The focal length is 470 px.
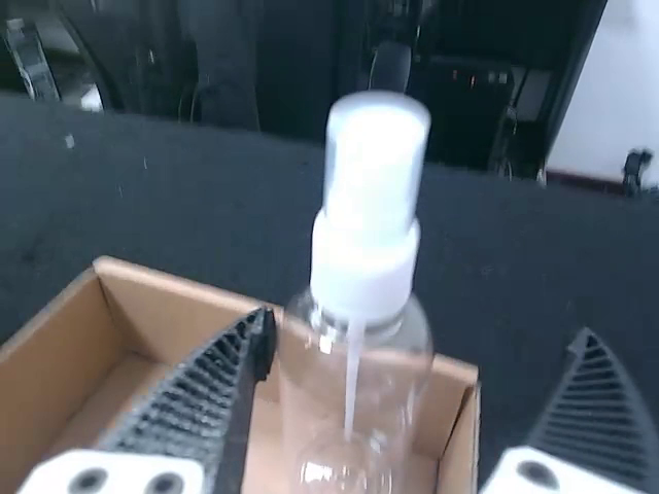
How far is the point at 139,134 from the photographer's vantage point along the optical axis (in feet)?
1.17

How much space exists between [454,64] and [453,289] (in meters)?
1.12

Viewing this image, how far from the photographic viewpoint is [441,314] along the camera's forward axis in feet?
0.78

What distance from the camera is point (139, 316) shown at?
19.7 centimetres

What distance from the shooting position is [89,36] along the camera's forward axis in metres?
0.58

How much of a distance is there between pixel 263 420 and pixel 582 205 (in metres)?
0.24

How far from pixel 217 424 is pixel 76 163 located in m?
0.30

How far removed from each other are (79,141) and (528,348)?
332mm

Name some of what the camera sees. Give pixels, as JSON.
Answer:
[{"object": "capped bottle", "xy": [357, 310]}]

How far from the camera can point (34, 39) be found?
59.50 inches

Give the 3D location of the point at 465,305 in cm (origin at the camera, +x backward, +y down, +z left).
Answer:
(-24.3, 3.3, -7.4)

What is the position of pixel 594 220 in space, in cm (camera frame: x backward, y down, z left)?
(-29.5, -1.3, -17.0)

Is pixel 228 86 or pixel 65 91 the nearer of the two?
pixel 228 86

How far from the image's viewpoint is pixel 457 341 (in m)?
0.23

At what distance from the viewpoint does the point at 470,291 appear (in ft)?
0.82

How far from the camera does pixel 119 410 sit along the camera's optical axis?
197 millimetres

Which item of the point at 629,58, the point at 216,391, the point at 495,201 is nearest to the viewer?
the point at 216,391
